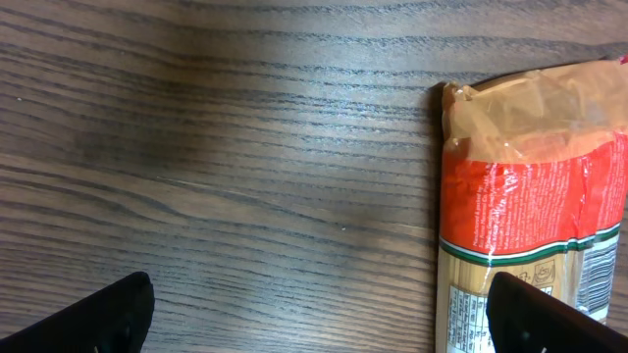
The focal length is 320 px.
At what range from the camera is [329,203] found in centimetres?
14.7

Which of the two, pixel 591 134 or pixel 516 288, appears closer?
pixel 516 288

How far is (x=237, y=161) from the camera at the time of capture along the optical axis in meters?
0.136

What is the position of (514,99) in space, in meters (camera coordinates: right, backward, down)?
(0.078, -0.122, -0.030)

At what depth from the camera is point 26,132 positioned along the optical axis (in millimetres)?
121

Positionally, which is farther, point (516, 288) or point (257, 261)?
point (257, 261)

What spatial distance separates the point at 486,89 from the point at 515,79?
1.2 cm

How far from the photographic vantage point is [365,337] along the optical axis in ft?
0.555

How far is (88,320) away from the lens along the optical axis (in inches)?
2.63

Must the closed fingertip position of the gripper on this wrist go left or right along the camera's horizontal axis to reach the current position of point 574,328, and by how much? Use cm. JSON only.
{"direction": "right", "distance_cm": 5.2}

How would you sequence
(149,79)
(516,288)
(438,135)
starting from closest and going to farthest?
1. (516,288)
2. (149,79)
3. (438,135)

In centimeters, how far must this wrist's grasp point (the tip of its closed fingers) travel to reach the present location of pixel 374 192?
6.6

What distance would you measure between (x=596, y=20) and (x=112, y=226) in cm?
23.4

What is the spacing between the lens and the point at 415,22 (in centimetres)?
13.2

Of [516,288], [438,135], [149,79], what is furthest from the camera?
[438,135]

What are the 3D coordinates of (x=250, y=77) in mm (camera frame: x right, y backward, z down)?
(-26, -128, -40)

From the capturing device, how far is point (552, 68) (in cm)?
14.7

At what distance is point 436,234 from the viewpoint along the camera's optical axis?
15.9 centimetres

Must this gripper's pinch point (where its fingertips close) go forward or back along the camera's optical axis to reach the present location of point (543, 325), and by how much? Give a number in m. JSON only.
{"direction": "back", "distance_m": 0.026}

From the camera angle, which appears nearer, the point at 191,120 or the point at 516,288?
the point at 516,288

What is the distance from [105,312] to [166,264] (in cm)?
7.4

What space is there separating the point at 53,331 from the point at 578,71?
19.2 cm

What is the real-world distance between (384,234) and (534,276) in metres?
0.065

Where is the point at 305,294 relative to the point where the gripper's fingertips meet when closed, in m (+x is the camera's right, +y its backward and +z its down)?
(-0.003, -0.062, 0.024)

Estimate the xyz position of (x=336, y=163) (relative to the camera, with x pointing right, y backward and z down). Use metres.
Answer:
(0.010, -0.142, -0.006)

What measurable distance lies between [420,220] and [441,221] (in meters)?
0.013

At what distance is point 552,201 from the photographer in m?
0.126
